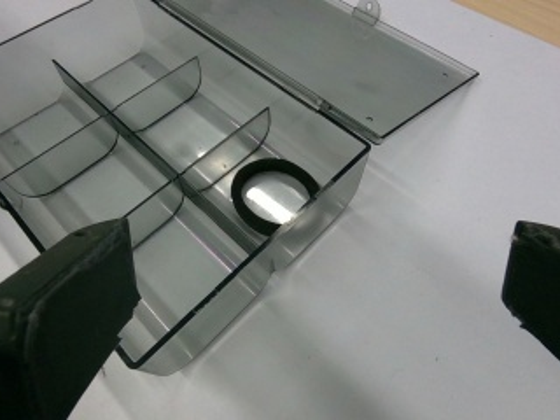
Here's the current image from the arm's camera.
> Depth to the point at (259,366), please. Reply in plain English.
The camera sees the point at (259,366) at a depth of 16.1 cm.
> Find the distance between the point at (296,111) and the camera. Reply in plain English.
Along the camera's viewing axis, the point at (296,111) is 18.6 cm out.
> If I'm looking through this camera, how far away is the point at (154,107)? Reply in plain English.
Measured from the camera, the point at (154,107) is 22.0 cm away.
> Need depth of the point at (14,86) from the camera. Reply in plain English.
The depth of the point at (14,86) is 21.4 cm.
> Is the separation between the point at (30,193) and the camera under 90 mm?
No.
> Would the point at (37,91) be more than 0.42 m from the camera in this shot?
No.
